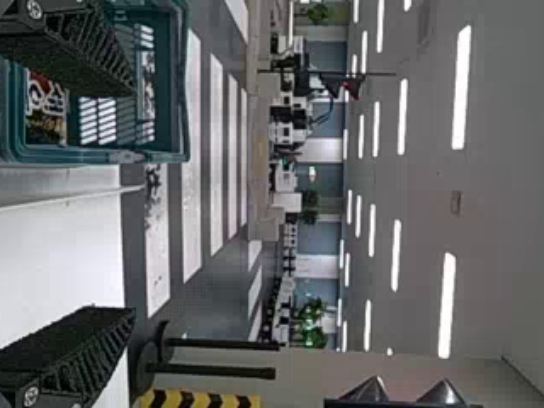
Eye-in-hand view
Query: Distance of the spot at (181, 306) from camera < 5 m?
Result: yes
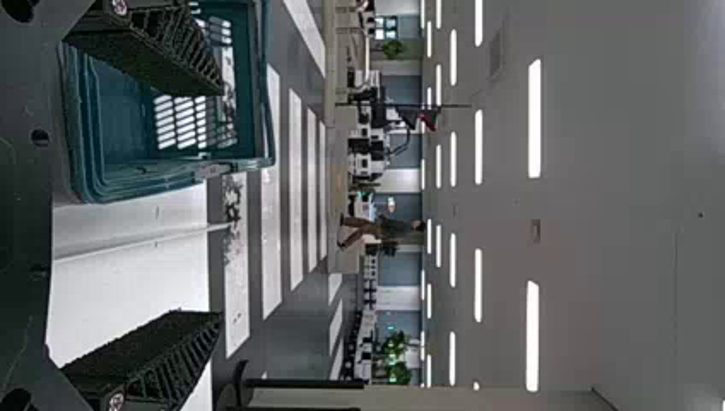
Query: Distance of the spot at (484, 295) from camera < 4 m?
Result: no
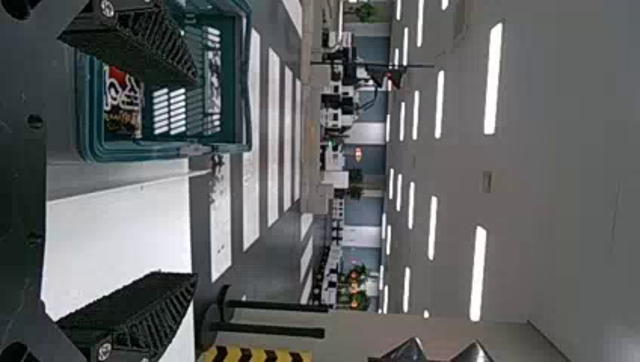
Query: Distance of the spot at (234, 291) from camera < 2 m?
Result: no
